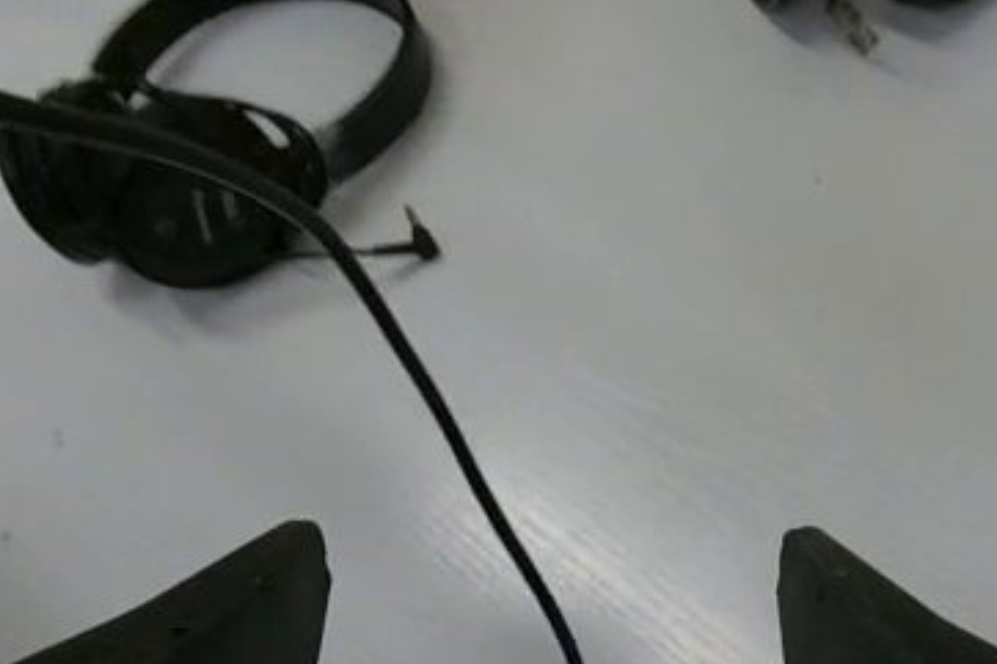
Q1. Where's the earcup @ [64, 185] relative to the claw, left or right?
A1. left

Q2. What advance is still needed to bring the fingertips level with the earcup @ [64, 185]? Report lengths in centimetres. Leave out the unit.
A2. 22.8

